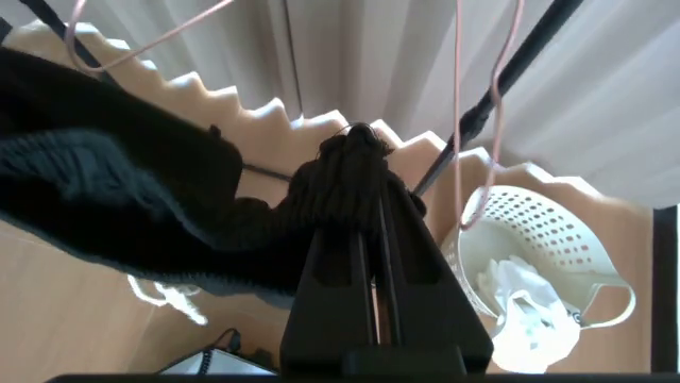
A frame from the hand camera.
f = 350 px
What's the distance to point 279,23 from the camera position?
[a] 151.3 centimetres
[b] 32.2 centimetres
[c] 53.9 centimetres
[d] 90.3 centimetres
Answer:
[d] 90.3 centimetres
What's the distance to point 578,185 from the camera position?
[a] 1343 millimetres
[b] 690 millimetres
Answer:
[a] 1343 millimetres
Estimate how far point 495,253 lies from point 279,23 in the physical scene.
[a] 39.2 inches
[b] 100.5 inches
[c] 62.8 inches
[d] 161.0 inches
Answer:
[a] 39.2 inches
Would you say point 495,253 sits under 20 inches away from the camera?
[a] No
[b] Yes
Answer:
[a] No
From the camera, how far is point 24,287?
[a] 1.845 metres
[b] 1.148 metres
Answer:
[b] 1.148 metres
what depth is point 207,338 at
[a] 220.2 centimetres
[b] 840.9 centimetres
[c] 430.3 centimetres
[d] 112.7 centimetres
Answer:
[d] 112.7 centimetres
